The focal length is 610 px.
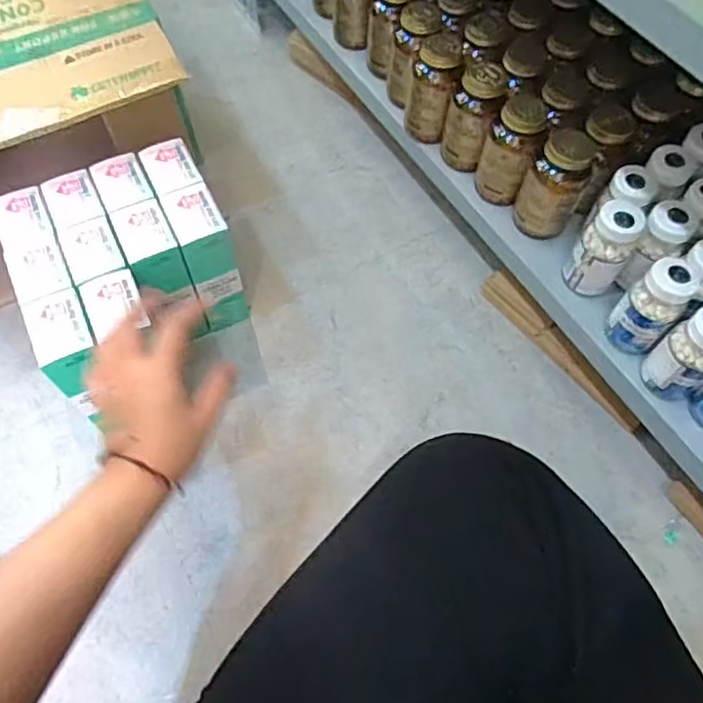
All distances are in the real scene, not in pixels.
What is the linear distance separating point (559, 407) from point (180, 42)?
0.791 m

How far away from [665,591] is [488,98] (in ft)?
1.766

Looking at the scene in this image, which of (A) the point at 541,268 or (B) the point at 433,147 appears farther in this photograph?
(B) the point at 433,147

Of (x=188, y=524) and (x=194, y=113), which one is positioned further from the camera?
(x=194, y=113)

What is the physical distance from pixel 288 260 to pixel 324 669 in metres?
0.509

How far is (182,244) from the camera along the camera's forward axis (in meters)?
0.617

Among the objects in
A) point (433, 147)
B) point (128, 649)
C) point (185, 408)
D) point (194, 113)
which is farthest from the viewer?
point (194, 113)

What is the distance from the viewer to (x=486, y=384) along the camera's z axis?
723 millimetres

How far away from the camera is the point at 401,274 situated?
0.806 meters

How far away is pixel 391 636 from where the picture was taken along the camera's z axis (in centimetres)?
45.1

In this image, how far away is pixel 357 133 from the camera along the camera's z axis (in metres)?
0.918

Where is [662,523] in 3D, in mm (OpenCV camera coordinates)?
(328, 181, 647)

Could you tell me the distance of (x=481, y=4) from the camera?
2.428 feet

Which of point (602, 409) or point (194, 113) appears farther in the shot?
point (194, 113)

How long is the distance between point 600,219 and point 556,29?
28.0cm

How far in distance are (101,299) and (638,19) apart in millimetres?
493

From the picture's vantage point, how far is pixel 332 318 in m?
0.773

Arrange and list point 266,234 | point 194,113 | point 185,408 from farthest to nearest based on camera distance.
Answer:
1. point 194,113
2. point 266,234
3. point 185,408

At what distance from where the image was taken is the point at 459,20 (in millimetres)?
725

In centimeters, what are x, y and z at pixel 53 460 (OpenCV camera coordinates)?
(-33.4, 12.2, 68.7)

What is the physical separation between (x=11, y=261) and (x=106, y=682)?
16.31 inches

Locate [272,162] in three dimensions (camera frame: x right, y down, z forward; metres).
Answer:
(-0.116, -0.277, 0.903)

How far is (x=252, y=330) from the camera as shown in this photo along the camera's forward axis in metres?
0.758
